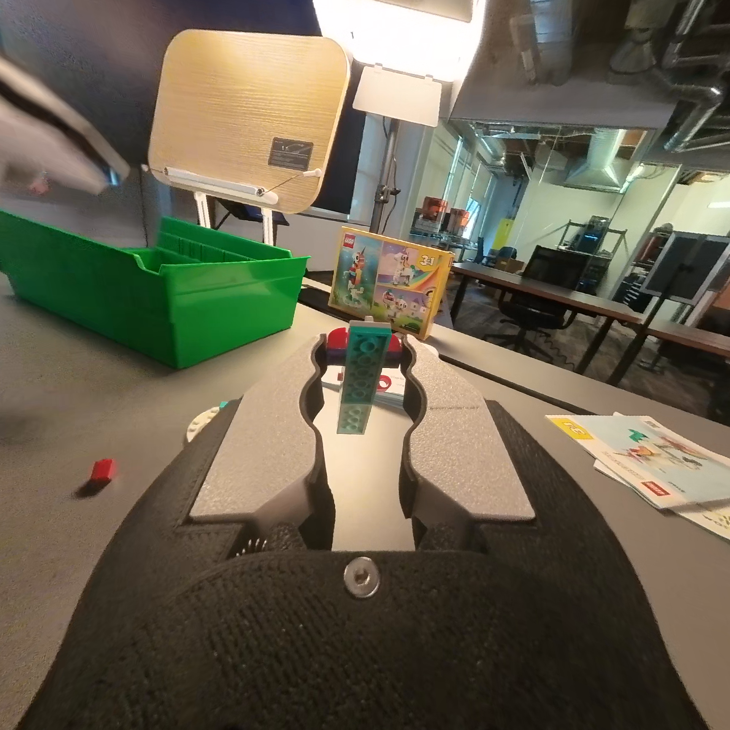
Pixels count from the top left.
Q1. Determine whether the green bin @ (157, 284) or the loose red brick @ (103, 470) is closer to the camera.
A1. the loose red brick

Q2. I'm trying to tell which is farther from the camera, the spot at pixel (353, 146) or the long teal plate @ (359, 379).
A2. the spot at pixel (353, 146)

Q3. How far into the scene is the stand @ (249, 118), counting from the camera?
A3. around 47.2 centimetres

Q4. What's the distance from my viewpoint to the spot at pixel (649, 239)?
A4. around 467.2 centimetres

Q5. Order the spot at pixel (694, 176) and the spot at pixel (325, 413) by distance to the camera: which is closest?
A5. the spot at pixel (325, 413)

